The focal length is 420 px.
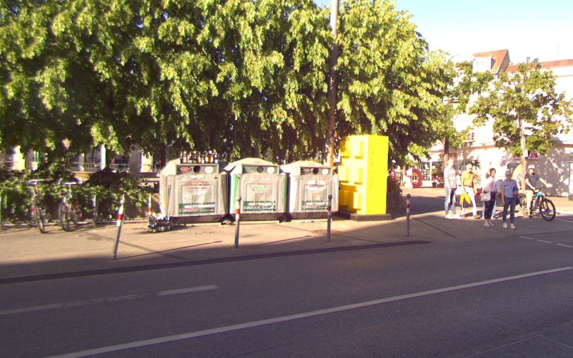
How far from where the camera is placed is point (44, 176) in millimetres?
11401

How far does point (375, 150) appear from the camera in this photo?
12298 mm

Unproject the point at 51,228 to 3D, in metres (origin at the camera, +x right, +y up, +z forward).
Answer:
(-5.29, -1.06, 10.36)

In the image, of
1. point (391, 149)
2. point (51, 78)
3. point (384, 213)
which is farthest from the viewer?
point (391, 149)

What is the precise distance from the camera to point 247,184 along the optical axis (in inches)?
429

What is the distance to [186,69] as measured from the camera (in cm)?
1071

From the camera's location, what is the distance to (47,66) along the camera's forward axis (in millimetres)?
9989

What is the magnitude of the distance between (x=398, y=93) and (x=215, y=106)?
590cm

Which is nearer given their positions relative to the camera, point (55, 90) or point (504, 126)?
point (55, 90)

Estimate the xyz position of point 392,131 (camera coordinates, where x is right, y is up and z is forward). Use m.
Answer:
(3.56, 1.55, 13.88)

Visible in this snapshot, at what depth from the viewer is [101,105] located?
10996 millimetres

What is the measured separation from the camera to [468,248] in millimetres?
8603

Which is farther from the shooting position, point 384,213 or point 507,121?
point 507,121

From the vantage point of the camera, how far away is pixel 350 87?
12747mm

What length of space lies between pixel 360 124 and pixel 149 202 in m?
6.82

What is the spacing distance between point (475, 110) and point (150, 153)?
779 inches

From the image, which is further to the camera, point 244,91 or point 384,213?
point 384,213

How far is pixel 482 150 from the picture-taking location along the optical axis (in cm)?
3285

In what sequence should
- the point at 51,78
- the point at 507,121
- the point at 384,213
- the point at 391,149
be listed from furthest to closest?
the point at 507,121
the point at 391,149
the point at 384,213
the point at 51,78

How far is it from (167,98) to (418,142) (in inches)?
332

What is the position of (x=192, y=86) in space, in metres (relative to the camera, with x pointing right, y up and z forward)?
(-2.29, 2.21, 10.80)

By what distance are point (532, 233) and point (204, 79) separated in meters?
9.92

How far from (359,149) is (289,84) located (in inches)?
107
